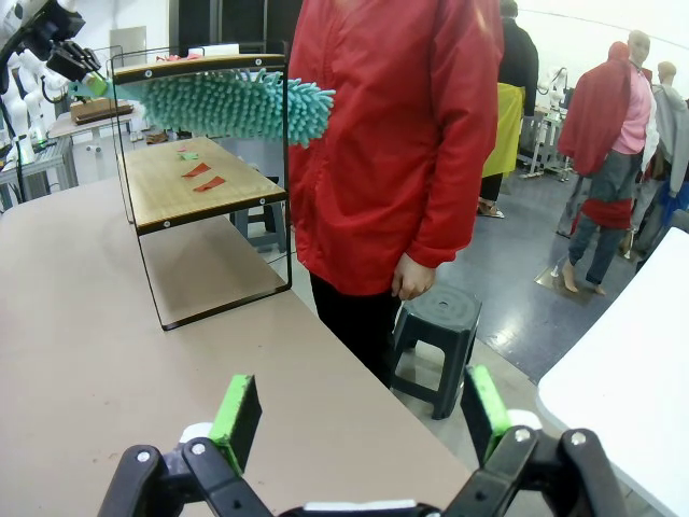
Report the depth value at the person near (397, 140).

About 615 mm.

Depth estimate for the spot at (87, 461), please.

The spot at (87, 461) sits about 311 mm away.

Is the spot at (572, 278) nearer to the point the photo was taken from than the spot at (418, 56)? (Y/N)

N

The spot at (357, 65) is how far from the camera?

575 mm or so.

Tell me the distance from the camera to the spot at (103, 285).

Roughly 574 mm.

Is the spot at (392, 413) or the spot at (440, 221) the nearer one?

The spot at (392, 413), I think.

